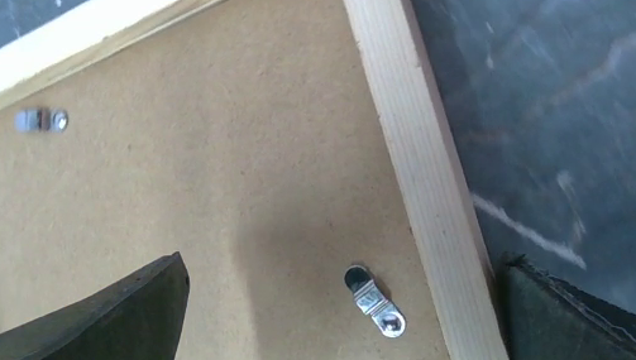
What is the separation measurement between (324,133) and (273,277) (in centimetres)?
4.8

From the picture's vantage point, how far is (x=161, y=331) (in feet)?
0.421

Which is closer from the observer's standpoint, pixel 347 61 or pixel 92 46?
pixel 347 61

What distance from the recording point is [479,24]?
6.26 inches

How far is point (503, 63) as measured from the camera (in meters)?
0.156

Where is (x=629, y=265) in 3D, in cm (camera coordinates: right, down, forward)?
(8.4, 2.3, 14.2)

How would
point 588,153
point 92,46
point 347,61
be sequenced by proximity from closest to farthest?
point 588,153 → point 347,61 → point 92,46

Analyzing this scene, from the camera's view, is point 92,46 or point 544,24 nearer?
point 544,24

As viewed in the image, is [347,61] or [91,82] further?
[91,82]

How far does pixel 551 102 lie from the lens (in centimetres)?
15.1

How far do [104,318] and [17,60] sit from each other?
5.83 inches

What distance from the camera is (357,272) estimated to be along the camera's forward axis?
0.535 ft

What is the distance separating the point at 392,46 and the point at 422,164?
3.5 cm

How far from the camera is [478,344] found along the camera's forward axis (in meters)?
0.141

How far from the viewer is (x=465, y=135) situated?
0.522ft

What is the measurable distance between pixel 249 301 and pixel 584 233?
0.103 m

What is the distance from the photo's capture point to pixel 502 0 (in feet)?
0.514

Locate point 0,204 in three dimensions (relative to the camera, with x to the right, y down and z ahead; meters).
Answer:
(-0.124, 0.010, 0.219)

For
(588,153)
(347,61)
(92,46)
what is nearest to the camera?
(588,153)

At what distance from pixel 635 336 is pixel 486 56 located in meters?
0.096

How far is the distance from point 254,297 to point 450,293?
65 mm

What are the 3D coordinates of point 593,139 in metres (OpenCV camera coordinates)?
(0.076, -0.011, 0.146)

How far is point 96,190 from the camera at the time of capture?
7.92 inches
